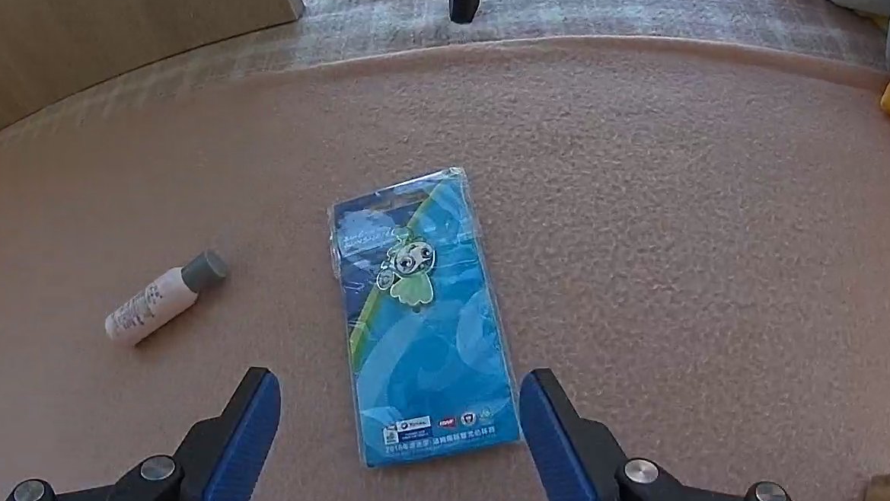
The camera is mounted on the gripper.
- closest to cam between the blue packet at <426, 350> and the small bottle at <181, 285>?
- the blue packet
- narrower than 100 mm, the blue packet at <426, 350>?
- yes
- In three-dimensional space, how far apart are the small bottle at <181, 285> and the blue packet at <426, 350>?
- 117 mm
